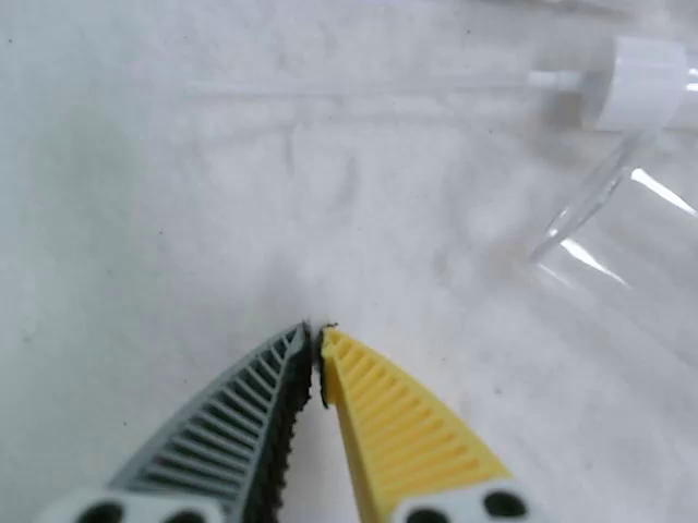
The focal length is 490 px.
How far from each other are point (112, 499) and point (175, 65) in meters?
0.142

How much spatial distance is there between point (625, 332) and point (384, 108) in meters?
0.093

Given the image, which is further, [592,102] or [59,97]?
[59,97]

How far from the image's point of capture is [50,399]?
0.160 metres

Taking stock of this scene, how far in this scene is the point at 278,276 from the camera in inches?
5.91

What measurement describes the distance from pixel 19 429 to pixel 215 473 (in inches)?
4.60

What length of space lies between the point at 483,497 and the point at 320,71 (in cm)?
12.9

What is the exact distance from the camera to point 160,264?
15.8 cm

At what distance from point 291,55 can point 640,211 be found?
0.374 ft

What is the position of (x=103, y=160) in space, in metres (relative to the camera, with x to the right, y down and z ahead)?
(-0.084, -0.035, 0.169)

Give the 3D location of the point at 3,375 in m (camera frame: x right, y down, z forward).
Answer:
(-0.116, 0.037, 0.165)

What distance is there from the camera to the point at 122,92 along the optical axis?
17.1cm

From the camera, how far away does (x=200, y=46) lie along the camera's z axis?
167mm

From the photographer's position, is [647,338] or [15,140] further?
[15,140]

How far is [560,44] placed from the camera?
14.2cm

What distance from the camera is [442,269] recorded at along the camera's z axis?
5.57 inches

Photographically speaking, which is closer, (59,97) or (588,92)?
(588,92)

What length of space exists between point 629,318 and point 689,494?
0.045 m

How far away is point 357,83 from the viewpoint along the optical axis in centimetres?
15.3

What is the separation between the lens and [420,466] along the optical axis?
86mm

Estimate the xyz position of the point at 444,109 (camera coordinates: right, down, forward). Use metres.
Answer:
(0.028, -0.046, 0.147)
